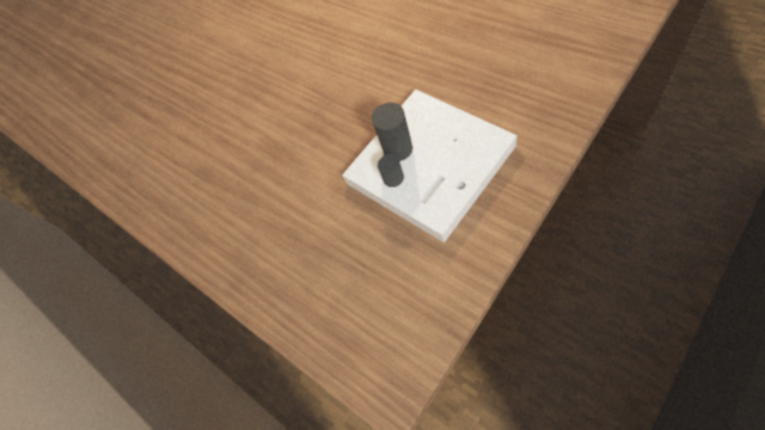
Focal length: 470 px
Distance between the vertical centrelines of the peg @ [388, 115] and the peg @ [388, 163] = 1.8 inches
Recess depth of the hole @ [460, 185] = 0.4 inches
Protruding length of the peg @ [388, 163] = 1.3 inches
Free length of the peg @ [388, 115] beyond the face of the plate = 2.7 inches
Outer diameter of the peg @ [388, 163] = 1.1 inches
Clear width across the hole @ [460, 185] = 0.5 inches
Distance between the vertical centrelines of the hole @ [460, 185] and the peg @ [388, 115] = 4.0 inches
